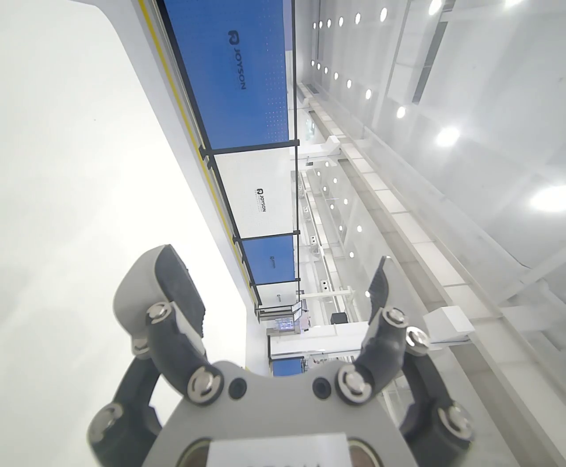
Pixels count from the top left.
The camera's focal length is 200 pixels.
Query: For this image, is point (505, 422) less than 5 m away from the camera?
[A] Yes [B] No
Result: A
Query: distance camera point (253, 111)
[A] 0.82 m [B] 1.47 m
Result: B
Query: how about point (112, 318), is it farther than 0.58 m from the camera
[A] Yes [B] No
Result: B
